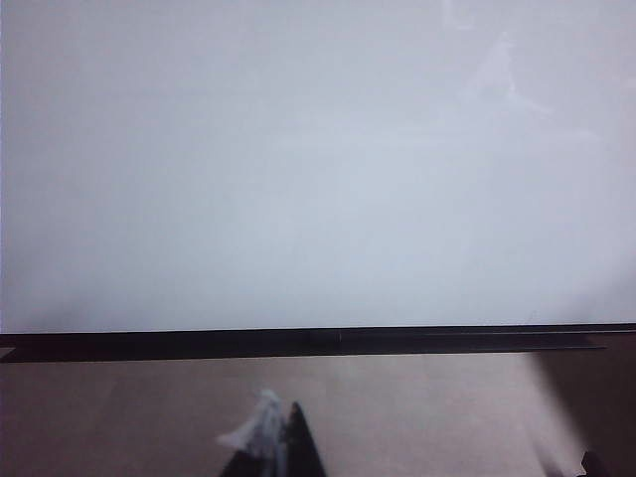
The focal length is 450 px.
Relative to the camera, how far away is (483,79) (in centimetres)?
36.7

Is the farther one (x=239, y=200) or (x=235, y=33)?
(x=239, y=200)

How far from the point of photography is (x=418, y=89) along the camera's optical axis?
1.205 ft

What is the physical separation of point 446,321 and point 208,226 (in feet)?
0.871

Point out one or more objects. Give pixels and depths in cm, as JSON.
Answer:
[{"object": "whiteboard", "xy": [318, 169], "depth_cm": 39.1}]

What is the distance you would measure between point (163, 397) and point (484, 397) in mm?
290

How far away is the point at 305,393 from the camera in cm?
41.2

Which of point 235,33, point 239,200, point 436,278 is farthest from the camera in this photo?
point 436,278

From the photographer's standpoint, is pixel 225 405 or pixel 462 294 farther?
pixel 462 294

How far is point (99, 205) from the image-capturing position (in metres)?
0.391

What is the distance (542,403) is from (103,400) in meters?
0.391

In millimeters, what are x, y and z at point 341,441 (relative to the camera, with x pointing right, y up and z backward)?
(12, -164, -368)

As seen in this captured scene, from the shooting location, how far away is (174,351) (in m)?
0.456

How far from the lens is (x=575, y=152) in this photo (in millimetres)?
401

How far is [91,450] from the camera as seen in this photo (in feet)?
1.175

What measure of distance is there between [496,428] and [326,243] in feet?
0.707

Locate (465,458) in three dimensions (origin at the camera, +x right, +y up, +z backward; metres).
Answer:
(0.109, -0.172, -0.356)

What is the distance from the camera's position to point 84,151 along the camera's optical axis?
0.368 m
